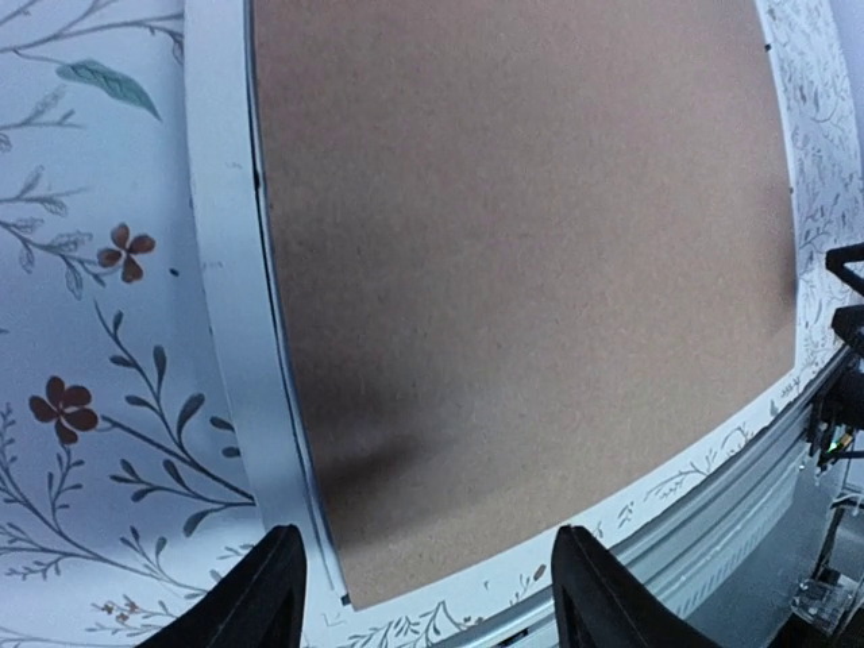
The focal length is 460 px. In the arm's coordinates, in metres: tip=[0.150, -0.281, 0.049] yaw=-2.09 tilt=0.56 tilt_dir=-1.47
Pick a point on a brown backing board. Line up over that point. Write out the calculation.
Brown backing board: pixel (532, 212)
Where the gripper would land: (362, 472)
Offset right in the image: about 0.059 m
Offset up in the image: about 0.079 m
Image right, in the arm's axes = (cos(yaw), sin(yaw)) = (cos(-2.09), sin(-2.09)) = (-0.496, -0.868)
Image up, in the arm's axes = (-sin(yaw), cos(yaw)) = (0.868, -0.496)
Move = offset right * image right + offset up * image up = 0.059 * (-0.496, -0.868) + 0.079 * (0.868, -0.496) = (0.039, -0.090) m
New position = tip + move = (0.150, -0.281) + (0.039, -0.090) = (0.189, -0.371) m
Length of the move = sqrt(0.039^2 + (-0.090)^2) = 0.098 m
Lined up to begin with (within 0.02 m)? 0.098 >= 0.02, so no
